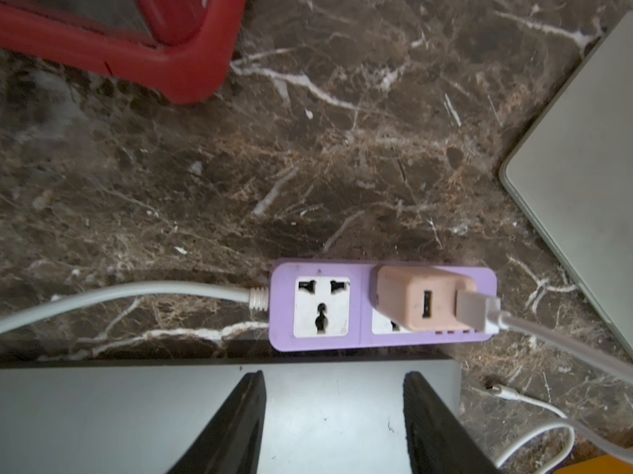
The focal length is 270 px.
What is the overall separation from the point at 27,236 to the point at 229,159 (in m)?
0.118

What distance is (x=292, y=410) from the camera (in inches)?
6.84

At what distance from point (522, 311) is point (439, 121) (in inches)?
6.74

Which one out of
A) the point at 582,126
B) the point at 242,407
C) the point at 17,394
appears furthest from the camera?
the point at 582,126

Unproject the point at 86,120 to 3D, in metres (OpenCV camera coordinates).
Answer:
(-0.135, -0.065, 0.164)

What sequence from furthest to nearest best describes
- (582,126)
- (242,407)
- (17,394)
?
(582,126)
(17,394)
(242,407)

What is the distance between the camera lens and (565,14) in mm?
232

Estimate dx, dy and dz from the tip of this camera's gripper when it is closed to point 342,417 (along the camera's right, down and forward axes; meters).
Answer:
(0.013, 0.065, 0.085)

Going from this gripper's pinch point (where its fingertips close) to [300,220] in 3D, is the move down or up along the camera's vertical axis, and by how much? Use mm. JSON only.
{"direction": "up", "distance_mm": 61}

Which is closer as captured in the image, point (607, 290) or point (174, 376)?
point (174, 376)

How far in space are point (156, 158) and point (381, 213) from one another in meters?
0.154

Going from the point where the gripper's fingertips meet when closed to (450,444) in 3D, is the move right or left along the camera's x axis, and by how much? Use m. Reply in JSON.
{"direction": "right", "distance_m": 0.027}

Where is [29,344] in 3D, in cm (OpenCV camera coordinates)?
(-16.2, 5.7, 16.0)

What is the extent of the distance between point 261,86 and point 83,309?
0.169 meters

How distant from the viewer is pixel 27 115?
159 millimetres

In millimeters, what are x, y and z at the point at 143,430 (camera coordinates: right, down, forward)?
(-99, 104, 158)

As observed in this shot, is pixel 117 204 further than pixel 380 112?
No

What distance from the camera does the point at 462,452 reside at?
5.9 cm

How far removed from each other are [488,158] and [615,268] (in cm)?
15.6

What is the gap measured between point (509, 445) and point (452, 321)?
7.62 inches

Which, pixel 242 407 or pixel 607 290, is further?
pixel 607 290

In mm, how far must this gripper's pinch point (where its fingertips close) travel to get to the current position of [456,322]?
70

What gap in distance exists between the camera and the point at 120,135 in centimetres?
16.7

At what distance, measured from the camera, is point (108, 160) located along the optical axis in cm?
16.7

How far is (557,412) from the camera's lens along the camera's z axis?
23.0 centimetres

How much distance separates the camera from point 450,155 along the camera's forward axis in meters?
0.210

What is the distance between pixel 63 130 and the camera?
6.39 inches
